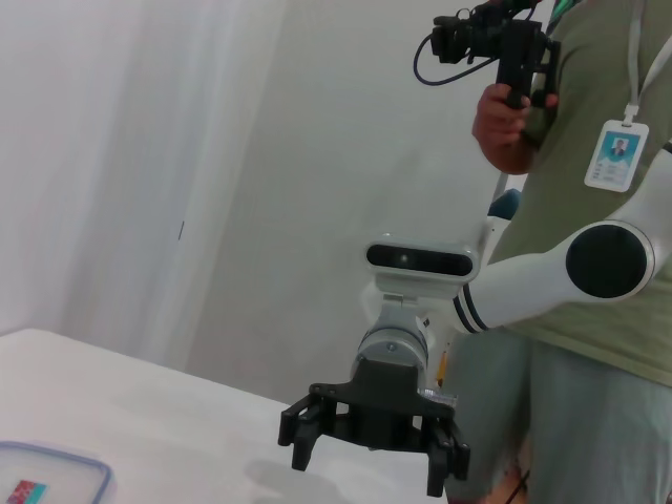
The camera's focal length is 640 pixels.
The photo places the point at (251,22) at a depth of 1.42 m.
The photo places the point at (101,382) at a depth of 0.74 m.
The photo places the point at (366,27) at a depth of 1.70 m.
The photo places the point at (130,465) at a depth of 0.57 m.
